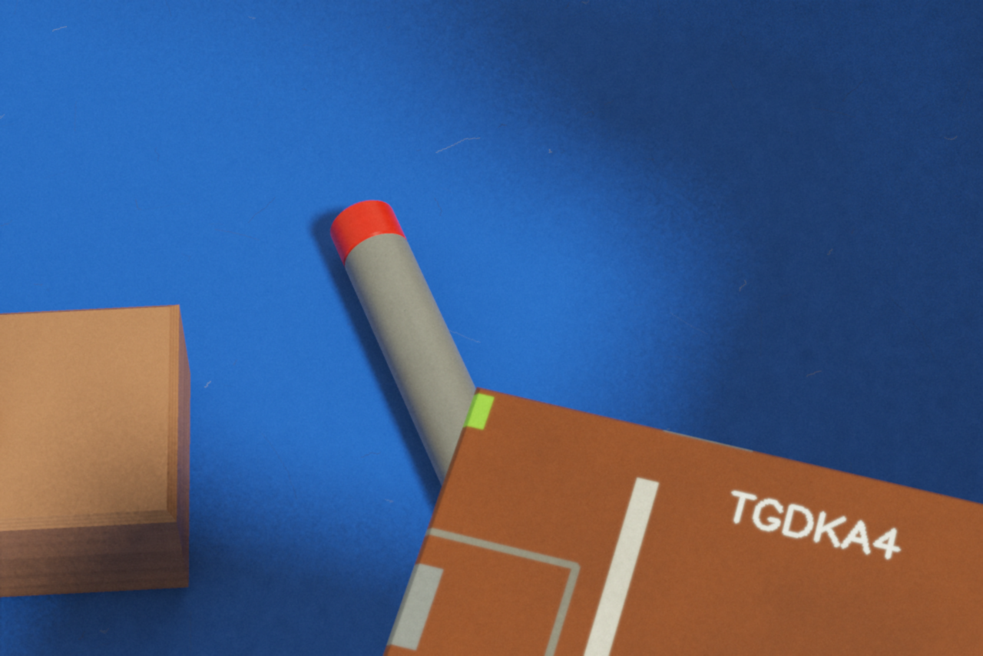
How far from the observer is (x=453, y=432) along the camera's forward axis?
594mm

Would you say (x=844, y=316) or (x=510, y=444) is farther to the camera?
(x=844, y=316)

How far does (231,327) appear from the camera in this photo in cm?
63.1

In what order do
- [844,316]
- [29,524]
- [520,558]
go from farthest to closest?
[844,316] → [29,524] → [520,558]

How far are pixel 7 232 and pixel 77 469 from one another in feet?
0.327

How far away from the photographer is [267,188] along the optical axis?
2.152 ft

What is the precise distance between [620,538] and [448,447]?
0.195 meters

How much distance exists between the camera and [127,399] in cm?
58.1

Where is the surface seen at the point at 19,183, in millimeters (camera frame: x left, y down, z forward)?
(117, -36, 657)

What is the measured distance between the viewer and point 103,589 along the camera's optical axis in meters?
0.585

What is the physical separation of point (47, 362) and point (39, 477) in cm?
3.0

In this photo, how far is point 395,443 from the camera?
61.1 cm

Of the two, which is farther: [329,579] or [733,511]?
[329,579]

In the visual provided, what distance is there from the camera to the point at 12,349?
58.9 centimetres

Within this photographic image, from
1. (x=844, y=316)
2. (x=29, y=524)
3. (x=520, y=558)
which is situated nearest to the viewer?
(x=520, y=558)

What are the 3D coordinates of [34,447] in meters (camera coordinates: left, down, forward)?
(0.099, 0.026, 0.573)

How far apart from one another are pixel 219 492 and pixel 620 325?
0.342ft

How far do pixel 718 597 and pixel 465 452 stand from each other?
0.150 ft

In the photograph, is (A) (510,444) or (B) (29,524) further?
(B) (29,524)

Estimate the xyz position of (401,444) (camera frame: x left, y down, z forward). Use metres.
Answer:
(0.021, 0.027, 0.611)

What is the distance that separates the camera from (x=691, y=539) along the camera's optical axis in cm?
40.0

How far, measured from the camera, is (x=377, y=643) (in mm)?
580

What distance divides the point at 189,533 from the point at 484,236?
0.355ft
